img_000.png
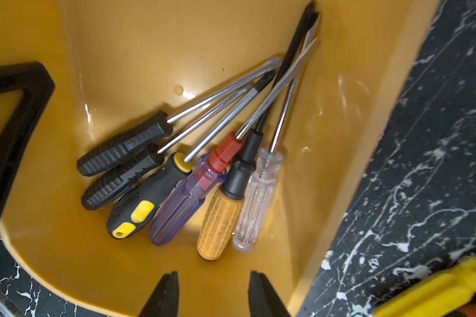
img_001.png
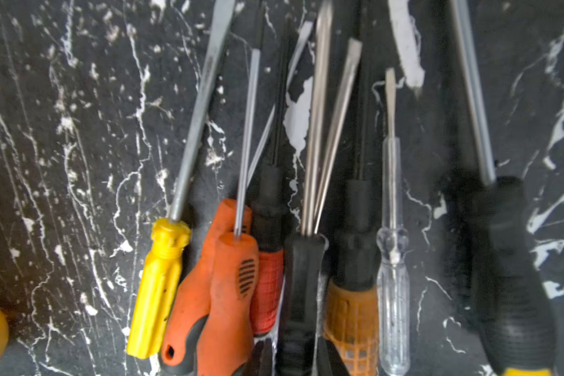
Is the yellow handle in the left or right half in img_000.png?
right
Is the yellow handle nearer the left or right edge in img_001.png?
left
